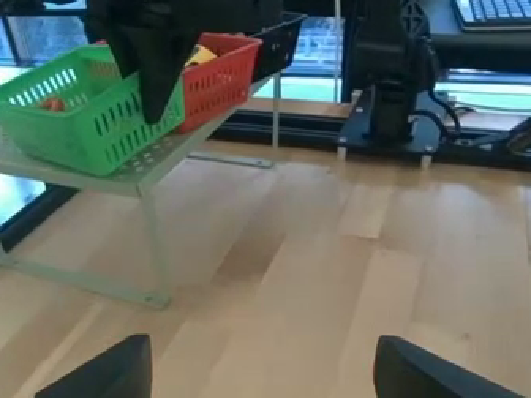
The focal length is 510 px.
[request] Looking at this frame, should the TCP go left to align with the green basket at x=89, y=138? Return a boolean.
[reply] true
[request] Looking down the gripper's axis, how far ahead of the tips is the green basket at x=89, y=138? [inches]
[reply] about 10.9 in
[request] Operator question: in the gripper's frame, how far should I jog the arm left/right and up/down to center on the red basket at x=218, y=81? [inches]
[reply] 0.3 in to the left, 2.3 in up
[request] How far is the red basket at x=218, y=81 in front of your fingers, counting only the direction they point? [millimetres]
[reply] about 385 mm
